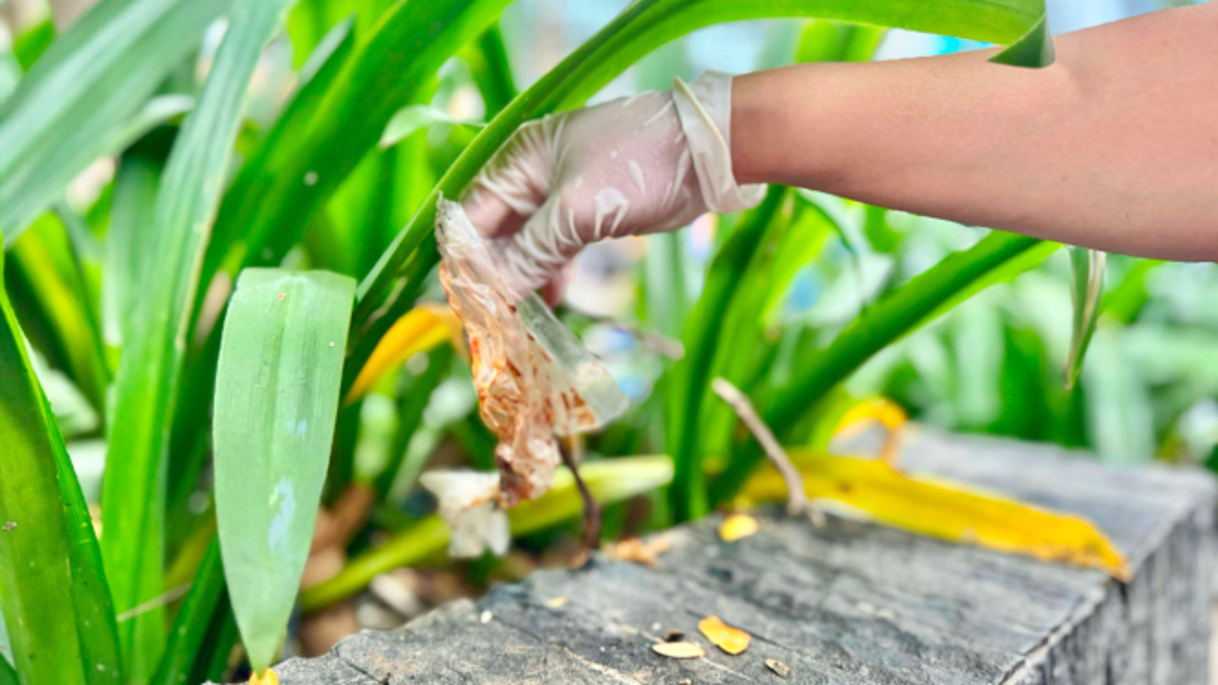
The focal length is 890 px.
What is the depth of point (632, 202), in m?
0.451
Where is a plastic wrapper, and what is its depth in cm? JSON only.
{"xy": [521, 363], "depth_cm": 45.8}
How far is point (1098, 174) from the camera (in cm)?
40.1
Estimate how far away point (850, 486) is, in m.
0.676
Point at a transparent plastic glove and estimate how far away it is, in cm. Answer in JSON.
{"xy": [609, 176], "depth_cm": 44.8}
